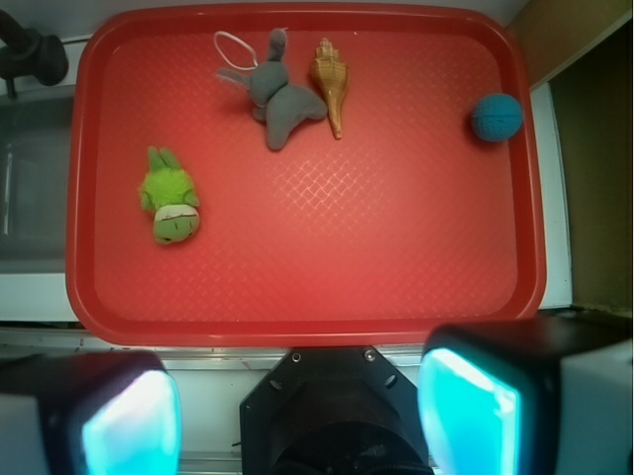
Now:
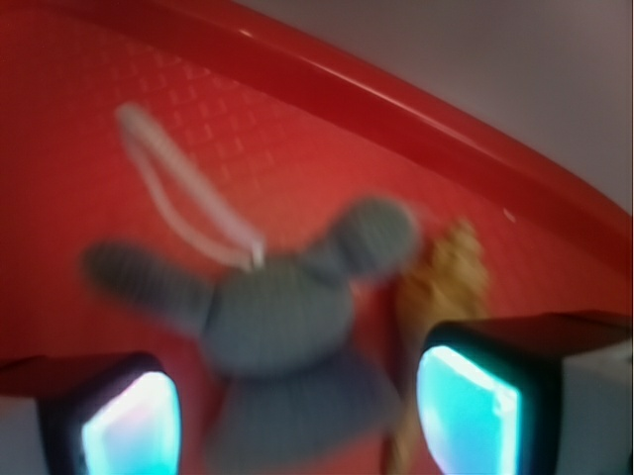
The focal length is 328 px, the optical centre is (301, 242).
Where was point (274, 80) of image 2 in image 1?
[242, 24]
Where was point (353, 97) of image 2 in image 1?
[272, 16]
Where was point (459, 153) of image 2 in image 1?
[322, 17]
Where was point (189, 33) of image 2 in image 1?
[207, 21]
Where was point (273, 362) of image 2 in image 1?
[270, 88]
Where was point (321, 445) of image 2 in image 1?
[294, 109]
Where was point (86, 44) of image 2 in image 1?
[172, 41]
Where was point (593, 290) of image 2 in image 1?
[416, 47]
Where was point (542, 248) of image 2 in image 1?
[379, 40]
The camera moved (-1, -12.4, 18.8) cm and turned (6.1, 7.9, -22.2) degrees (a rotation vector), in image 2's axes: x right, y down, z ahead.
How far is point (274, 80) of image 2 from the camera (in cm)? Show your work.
Match in image 1: (242, 24)
Lens distortion: too large to triangulate
Estimated depth: about 11.3 cm
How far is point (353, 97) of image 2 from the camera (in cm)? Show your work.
Match in image 1: (272, 16)
Lens distortion: too large to triangulate
Estimated depth: about 11.2 cm
